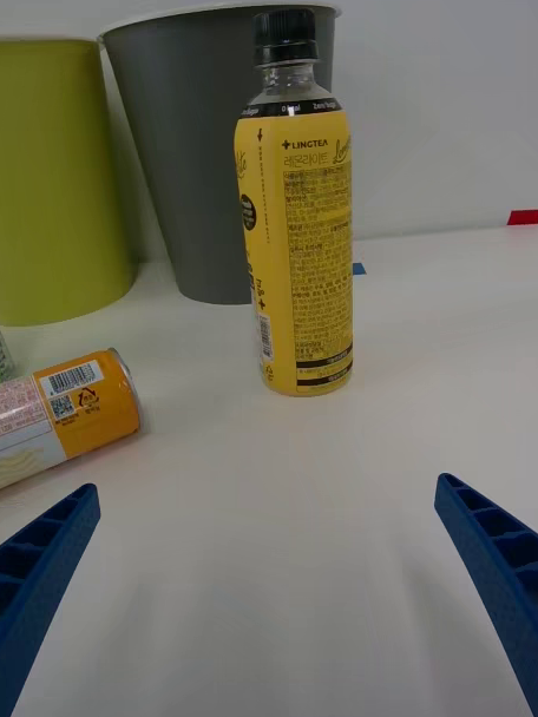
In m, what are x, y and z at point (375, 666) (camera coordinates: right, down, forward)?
(0.036, 0.106, 0.157)

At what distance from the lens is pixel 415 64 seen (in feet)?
1.610

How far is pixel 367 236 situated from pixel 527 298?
0.789 ft

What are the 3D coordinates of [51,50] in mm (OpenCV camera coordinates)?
(-165, -234, 347)

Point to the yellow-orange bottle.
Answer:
(295, 217)

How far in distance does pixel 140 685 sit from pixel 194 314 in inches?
12.43

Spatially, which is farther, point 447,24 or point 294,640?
point 447,24

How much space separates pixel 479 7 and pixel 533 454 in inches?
18.71

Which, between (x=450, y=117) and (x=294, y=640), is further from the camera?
(x=450, y=117)

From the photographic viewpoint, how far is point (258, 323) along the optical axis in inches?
11.21

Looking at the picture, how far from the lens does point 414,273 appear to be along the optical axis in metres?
0.471

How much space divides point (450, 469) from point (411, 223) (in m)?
0.427

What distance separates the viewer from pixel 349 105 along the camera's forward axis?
1.666 feet

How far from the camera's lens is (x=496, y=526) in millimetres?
121

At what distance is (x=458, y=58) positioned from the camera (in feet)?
1.608

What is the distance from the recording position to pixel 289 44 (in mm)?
214

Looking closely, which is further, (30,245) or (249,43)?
(30,245)

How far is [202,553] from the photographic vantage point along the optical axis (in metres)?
0.203
